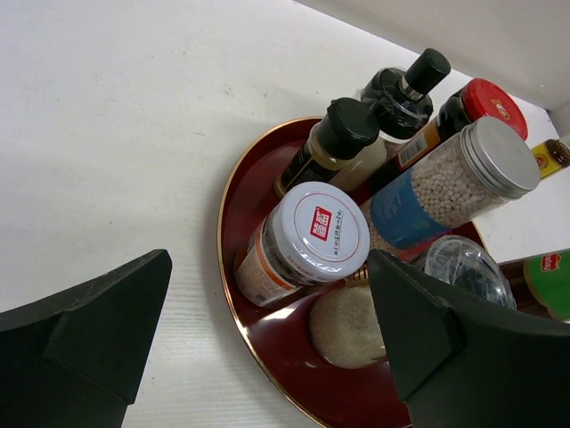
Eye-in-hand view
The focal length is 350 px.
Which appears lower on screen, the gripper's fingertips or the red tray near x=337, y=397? the red tray near x=337, y=397
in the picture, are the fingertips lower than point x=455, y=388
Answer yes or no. no
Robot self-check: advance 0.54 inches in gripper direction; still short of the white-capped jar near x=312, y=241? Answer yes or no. yes
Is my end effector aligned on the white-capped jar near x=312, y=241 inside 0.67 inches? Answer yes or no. no
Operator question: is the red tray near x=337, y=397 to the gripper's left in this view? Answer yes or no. no
